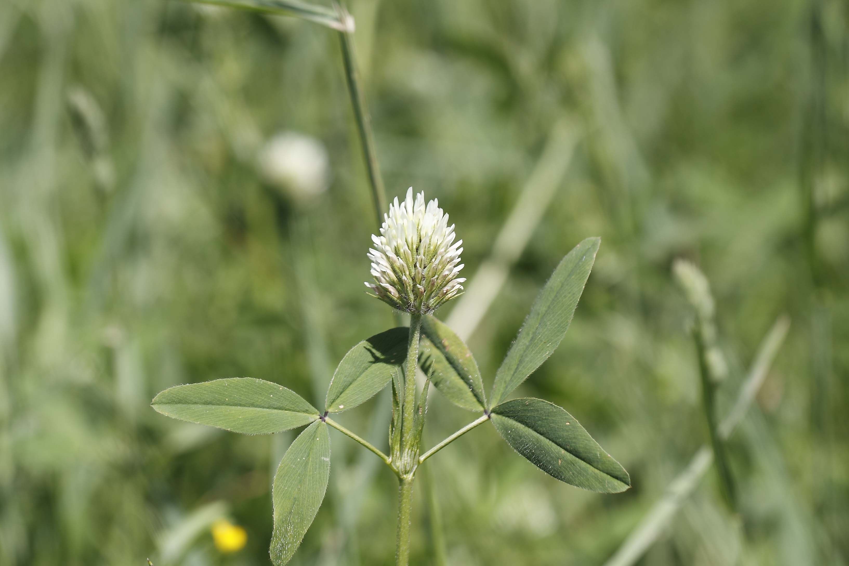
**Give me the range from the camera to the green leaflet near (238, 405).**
roughly 0.181 m

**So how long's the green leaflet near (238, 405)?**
roughly 0.028 m

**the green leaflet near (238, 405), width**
roughly 0.009 m

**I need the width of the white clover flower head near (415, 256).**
roughly 0.015 m

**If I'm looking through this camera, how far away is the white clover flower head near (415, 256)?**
roughly 0.175 m

